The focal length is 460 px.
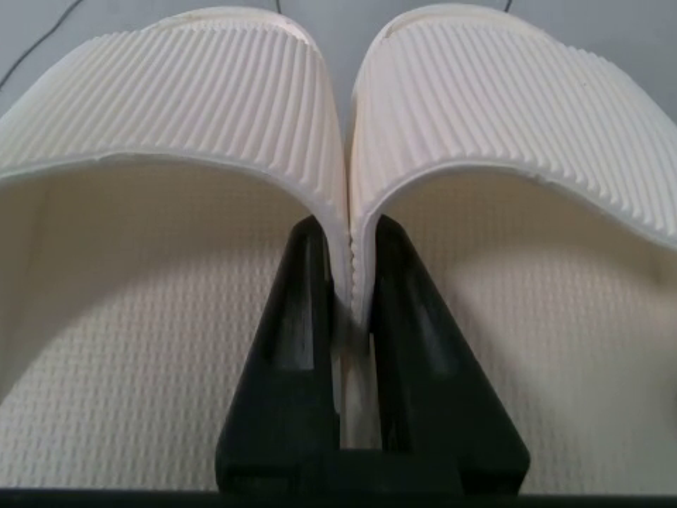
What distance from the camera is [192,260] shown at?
0.157 meters

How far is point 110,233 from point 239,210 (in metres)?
0.044

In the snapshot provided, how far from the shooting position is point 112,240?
15.2 cm

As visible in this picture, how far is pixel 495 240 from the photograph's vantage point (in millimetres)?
157

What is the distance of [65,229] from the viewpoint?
5.57 inches

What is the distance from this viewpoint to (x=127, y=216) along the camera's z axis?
0.500 feet

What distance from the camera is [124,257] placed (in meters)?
0.151

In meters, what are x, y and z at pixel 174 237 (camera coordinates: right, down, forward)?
(-0.057, -0.006, 0.158)

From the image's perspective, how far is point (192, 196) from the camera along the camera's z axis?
15.7 cm

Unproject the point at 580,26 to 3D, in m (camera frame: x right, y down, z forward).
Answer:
(0.199, -0.188, 0.387)

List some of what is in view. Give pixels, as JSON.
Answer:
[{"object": "white slippers", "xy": [147, 282]}]

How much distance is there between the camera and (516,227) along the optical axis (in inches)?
6.13
